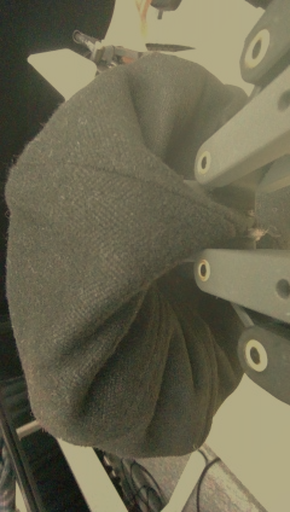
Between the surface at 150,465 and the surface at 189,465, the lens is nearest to the surface at 189,465.
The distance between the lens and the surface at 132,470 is 1.67m.
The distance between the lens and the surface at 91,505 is 1.32m.
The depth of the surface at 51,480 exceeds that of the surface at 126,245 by 1.34m.
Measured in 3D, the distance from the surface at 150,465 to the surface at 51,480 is 0.56m.
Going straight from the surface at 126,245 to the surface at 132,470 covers 2.12m.
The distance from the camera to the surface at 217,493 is 1.21m.
